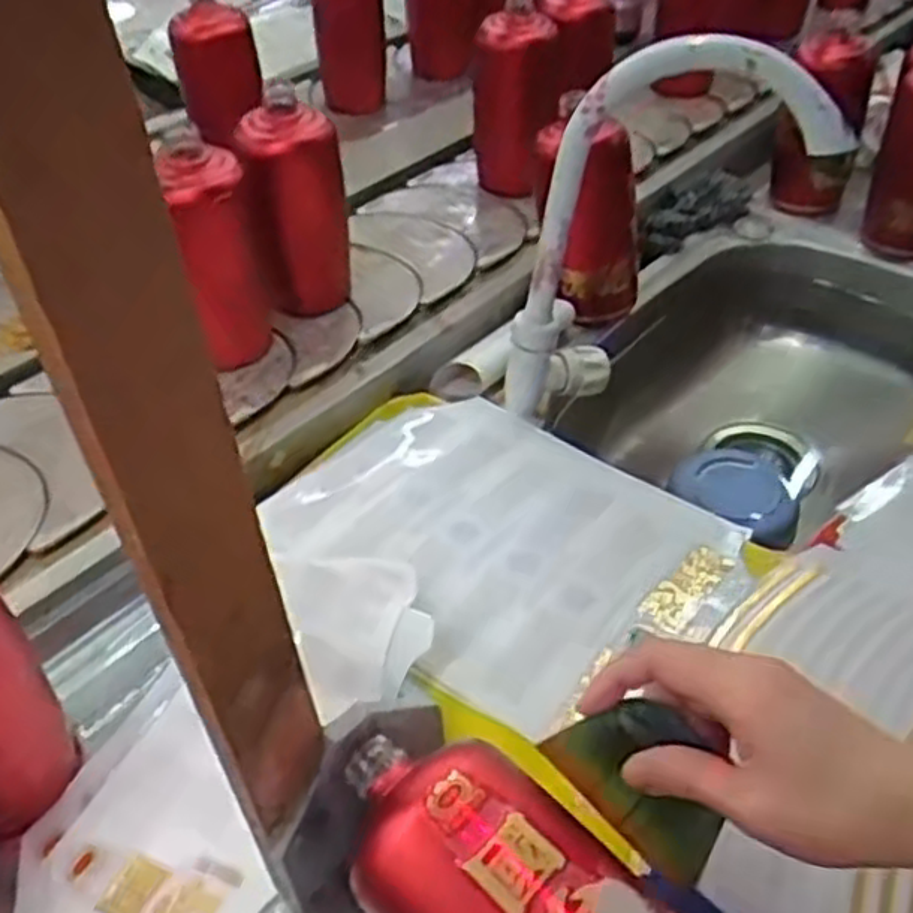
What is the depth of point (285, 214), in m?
0.738
